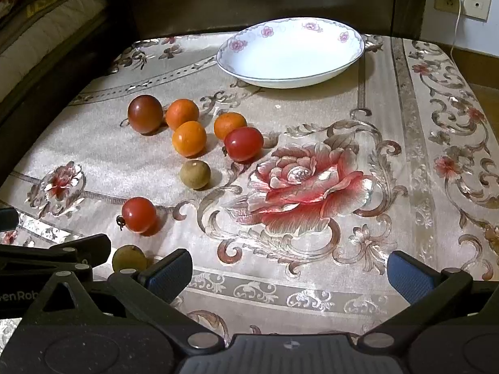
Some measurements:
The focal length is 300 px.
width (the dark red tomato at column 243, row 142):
3.3 cm.
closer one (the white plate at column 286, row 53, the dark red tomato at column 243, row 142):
The dark red tomato.
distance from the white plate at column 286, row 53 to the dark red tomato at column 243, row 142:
18.8 cm.
